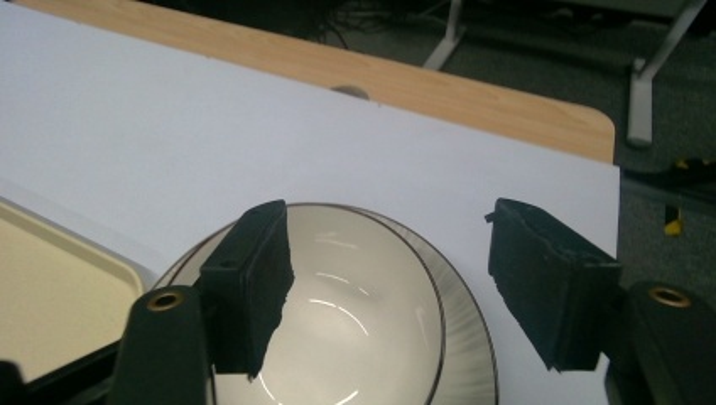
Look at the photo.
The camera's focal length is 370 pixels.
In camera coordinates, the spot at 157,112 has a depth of 0.34m.
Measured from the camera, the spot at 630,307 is 0.06m away.
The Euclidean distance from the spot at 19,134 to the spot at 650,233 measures 1.39m.
